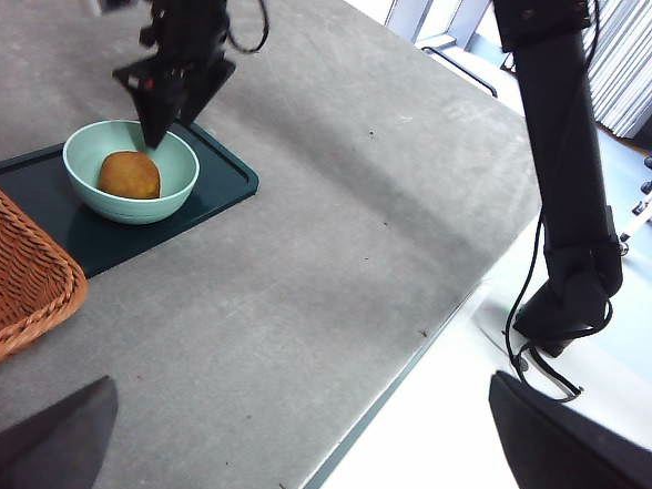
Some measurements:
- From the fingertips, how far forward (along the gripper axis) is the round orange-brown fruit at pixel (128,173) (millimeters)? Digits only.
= 371
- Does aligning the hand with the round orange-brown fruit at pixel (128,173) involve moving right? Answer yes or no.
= No
